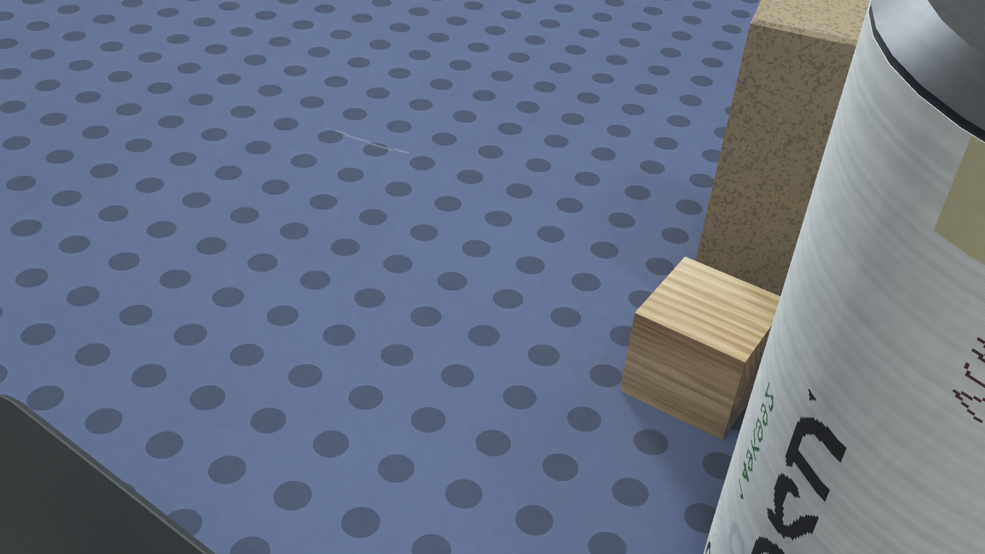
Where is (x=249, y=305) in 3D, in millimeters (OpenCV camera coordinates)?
(-54, 6, 234)

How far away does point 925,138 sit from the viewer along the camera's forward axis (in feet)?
0.34

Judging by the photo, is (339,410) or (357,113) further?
(357,113)

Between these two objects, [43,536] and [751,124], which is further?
[751,124]

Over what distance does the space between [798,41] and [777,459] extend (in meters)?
0.09

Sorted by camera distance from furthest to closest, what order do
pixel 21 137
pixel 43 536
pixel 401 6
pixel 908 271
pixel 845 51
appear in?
pixel 401 6 → pixel 21 137 → pixel 845 51 → pixel 43 536 → pixel 908 271

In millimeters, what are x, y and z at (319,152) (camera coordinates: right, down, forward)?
(-46, -33, 284)

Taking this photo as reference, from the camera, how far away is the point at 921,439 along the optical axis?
116 mm

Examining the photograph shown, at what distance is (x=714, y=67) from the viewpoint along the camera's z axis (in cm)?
33.7

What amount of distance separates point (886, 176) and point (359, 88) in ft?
0.72

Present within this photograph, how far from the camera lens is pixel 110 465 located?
19.6 cm

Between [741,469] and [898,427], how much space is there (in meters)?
0.04

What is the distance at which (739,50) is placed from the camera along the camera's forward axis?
1.143 ft

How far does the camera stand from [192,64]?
0.32 m

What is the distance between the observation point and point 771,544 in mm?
147

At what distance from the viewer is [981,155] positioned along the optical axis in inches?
3.91
